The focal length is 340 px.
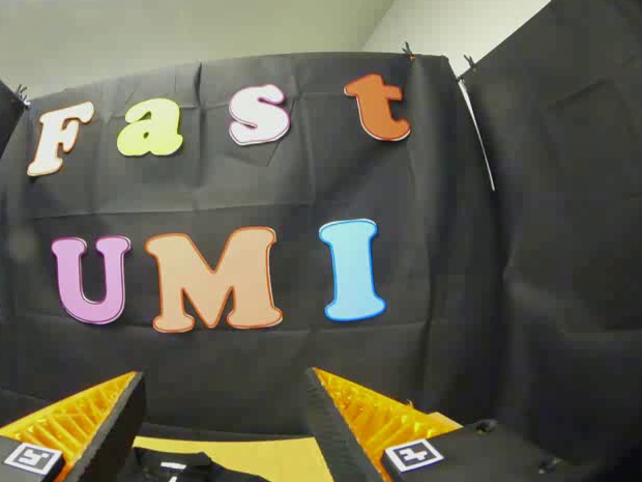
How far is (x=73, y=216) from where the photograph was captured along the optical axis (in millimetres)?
919

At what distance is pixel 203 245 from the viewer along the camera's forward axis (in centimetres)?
94.6

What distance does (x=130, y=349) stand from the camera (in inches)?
33.10

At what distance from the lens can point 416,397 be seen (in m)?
0.90

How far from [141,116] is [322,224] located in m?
0.79

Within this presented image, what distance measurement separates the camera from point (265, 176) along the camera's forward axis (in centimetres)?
102.9

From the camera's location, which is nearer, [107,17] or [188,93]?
[188,93]

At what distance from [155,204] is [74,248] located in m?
0.33

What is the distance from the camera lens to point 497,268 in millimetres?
1039

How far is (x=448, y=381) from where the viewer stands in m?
0.92

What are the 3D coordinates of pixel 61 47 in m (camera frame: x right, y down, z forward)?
(-1.678, -1.645, 1.539)

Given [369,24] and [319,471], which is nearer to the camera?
[319,471]

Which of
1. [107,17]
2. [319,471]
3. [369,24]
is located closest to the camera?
[319,471]

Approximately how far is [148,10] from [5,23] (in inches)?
41.10

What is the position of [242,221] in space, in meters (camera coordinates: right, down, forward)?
(-0.225, -0.067, 0.979)

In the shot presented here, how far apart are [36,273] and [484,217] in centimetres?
153.6

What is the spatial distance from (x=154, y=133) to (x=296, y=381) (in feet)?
3.36

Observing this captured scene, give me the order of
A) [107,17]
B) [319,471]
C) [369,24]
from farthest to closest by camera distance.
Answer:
[369,24] > [107,17] > [319,471]

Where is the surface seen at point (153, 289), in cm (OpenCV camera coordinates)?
(-47.6, 16.1, 89.5)

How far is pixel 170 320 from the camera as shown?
879mm

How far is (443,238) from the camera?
1.04 meters

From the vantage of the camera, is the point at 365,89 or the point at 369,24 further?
the point at 369,24

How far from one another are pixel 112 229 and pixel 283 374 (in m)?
0.72
